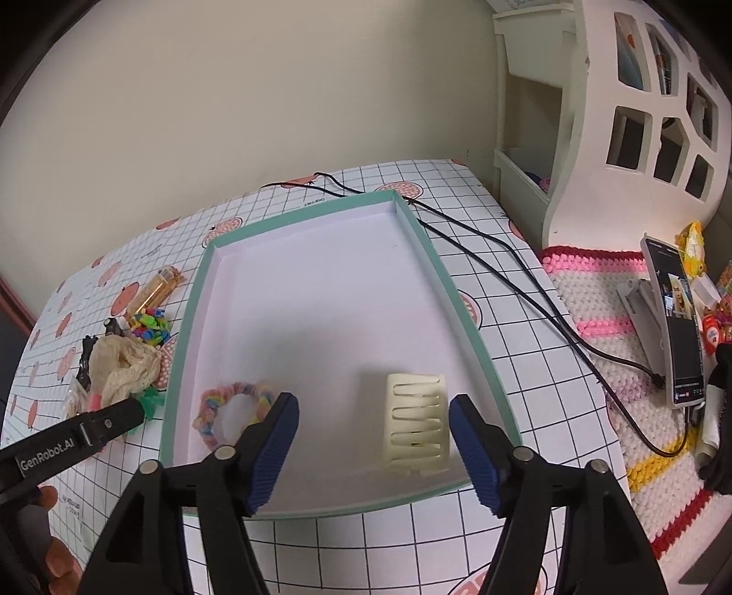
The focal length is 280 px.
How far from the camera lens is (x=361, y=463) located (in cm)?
15.9

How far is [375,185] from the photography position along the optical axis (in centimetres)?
37.0

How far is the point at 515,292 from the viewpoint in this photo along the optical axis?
8.87 inches

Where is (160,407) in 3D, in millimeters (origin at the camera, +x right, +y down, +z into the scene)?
(-194, 78, 198)

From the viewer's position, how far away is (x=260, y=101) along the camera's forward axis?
338 mm

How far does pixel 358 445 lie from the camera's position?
0.545 feet

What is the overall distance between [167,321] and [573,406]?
0.381 metres

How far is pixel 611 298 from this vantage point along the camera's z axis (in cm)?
21.4

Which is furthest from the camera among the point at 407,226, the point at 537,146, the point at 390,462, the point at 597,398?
the point at 537,146

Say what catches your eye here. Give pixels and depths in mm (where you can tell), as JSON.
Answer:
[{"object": "pastel braided hair tie", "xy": [229, 405]}, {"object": "crocheted mat", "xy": [609, 330], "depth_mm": 195}, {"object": "green-rimmed tray", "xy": [181, 348], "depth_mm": 202}, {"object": "phone", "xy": [677, 321]}]

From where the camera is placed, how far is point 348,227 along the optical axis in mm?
304

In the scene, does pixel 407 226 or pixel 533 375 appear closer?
pixel 533 375

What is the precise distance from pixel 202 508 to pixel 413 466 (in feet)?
0.298

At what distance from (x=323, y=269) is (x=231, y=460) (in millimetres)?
220

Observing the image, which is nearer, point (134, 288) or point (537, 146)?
point (134, 288)

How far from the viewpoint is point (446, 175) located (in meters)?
0.371

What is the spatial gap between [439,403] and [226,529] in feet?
0.350

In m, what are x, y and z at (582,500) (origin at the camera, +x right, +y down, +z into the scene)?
(0.059, 0.050, 0.050)
